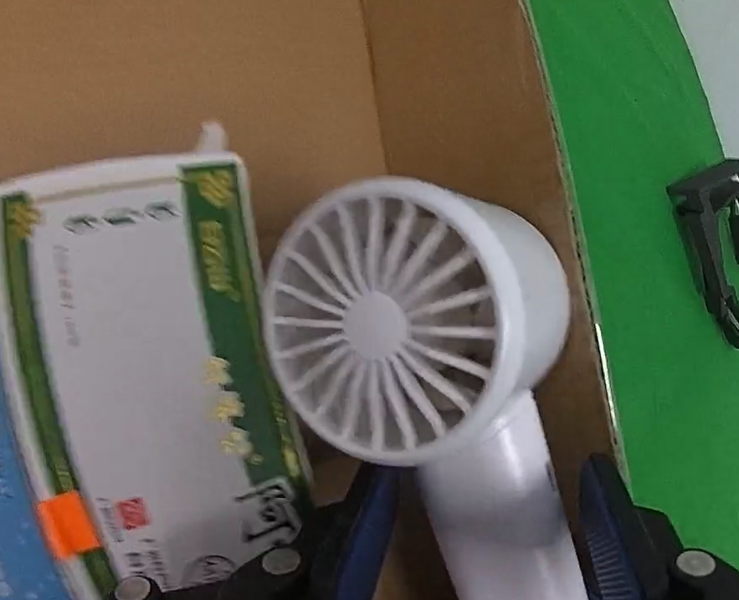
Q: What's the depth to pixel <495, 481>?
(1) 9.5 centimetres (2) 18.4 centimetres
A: (1)
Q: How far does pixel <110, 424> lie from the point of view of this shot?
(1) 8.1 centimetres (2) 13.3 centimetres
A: (1)
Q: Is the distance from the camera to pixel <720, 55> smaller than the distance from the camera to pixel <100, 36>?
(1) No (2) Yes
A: (1)
